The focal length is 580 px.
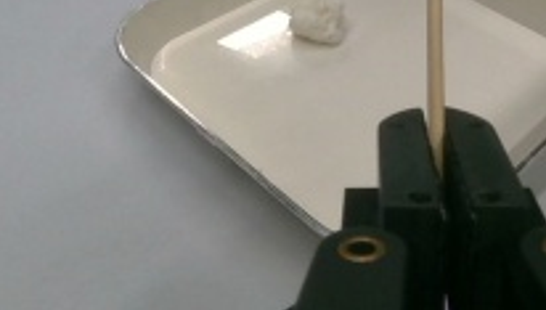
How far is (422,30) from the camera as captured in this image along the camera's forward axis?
9.24 inches

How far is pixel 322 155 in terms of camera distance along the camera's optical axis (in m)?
0.193

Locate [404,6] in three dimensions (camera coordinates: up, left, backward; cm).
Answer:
(6.6, -5.8, -24.7)

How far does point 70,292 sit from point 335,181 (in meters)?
0.081

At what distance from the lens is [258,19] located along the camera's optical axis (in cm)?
24.6

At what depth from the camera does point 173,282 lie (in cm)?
16.8

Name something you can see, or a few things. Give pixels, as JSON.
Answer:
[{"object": "thin wooden skewer", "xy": [438, 30]}]

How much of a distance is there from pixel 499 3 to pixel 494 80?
0.049 m

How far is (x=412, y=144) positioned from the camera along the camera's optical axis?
90 millimetres

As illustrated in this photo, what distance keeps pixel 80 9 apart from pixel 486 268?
233mm

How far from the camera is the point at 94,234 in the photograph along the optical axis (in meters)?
0.182

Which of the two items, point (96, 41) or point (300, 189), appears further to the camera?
point (96, 41)

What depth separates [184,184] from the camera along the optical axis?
0.629 feet

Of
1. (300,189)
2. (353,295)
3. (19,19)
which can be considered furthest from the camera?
(19,19)

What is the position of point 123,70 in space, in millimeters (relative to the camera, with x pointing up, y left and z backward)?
(33, 56, -233)

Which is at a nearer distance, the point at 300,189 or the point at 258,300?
the point at 258,300

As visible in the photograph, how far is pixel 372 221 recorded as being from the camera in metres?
0.082

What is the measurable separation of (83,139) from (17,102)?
3.4 centimetres
